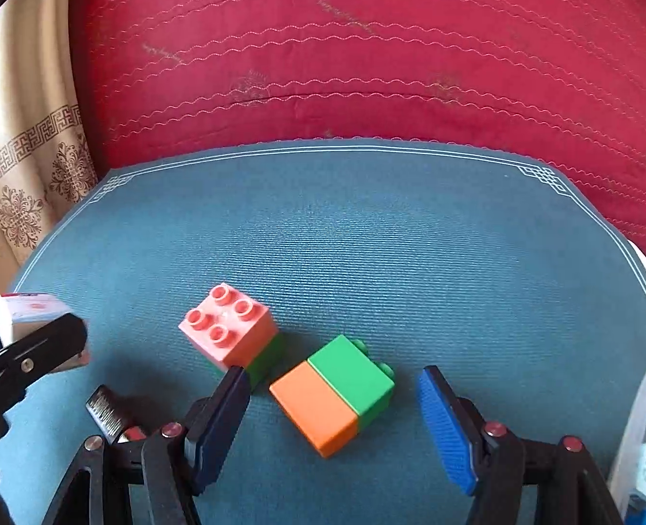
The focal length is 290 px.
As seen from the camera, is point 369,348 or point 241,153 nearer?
point 369,348

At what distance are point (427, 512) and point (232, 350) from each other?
10.8cm

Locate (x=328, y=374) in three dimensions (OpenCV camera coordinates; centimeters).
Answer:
(0.2, 4.2, 10.6)

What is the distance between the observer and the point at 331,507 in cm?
9.0

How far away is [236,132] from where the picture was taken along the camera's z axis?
45.3cm

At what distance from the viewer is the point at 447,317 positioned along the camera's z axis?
0.16m

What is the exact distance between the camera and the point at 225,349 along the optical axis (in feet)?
0.36

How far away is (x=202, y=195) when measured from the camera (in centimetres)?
29.9

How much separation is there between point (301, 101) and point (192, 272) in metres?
0.35

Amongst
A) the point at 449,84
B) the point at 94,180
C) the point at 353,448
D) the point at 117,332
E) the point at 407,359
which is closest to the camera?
the point at 353,448

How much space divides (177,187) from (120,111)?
0.32m

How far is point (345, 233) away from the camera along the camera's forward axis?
225 millimetres

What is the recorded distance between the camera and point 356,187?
0.930 ft

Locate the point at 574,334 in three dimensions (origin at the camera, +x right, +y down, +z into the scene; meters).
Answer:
(0.166, 0.042, 0.136)

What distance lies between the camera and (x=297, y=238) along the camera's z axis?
0.23m

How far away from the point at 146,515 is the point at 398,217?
26.7cm

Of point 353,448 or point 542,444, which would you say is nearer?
point 542,444

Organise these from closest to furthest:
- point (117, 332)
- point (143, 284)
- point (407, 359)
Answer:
point (407, 359), point (117, 332), point (143, 284)

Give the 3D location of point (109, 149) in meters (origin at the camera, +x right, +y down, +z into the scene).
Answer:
(-0.443, -0.249, 0.459)

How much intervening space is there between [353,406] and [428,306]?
0.09 m

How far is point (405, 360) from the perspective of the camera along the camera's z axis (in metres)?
0.14

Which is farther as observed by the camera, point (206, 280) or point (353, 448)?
point (206, 280)

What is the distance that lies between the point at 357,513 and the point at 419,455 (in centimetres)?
3.8
